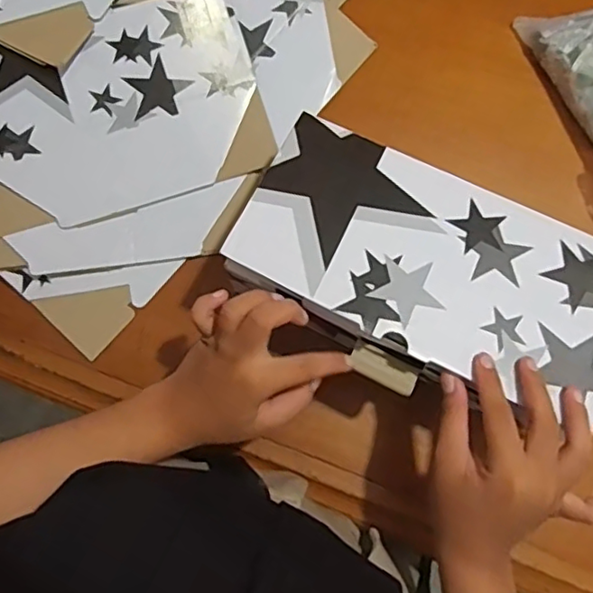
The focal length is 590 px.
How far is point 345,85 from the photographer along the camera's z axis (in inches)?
23.08

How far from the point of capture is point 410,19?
0.608 m

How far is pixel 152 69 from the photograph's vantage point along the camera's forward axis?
0.534 metres

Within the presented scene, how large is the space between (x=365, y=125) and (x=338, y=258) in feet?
0.674

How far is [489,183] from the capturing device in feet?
1.911

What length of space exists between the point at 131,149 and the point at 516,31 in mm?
419

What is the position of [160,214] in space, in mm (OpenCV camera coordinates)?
(-130, -79, 552)

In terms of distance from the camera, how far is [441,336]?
0.433 meters

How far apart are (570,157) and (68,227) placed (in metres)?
0.486

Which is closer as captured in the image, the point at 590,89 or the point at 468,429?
the point at 468,429

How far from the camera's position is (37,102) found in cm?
51.9

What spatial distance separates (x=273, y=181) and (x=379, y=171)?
0.282 feet

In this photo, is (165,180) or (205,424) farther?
(165,180)

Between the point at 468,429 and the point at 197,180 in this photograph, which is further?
the point at 197,180

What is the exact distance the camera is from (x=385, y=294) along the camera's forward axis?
0.437m

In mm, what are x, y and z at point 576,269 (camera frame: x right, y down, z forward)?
(207, -23, 453)

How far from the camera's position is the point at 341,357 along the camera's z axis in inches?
17.23

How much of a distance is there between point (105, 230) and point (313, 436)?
26.3cm

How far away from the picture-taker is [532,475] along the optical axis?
0.395m

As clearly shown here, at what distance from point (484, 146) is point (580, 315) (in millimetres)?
215

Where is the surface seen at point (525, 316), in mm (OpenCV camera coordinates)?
(164, 11, 441)
